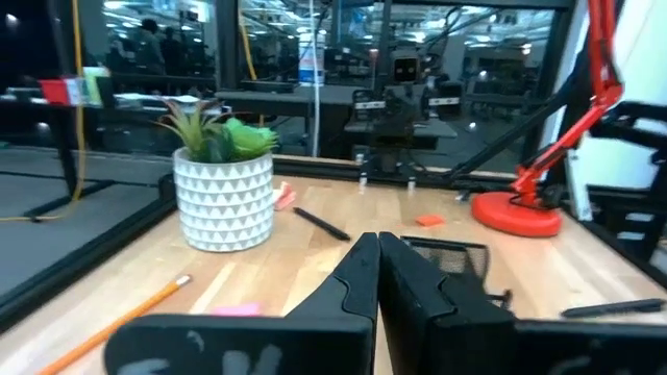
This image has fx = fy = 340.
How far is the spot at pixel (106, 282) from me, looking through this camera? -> Approximately 38.1 centimeters.
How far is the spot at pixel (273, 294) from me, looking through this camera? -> Approximately 38.2 centimeters.
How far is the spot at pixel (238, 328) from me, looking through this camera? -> Approximately 3.5 centimeters.
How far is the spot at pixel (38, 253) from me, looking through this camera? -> Approximately 179.3 centimeters.
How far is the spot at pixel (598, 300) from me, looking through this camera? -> Approximately 40.2 centimeters.
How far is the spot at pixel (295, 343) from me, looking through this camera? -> Approximately 3.5 centimeters.
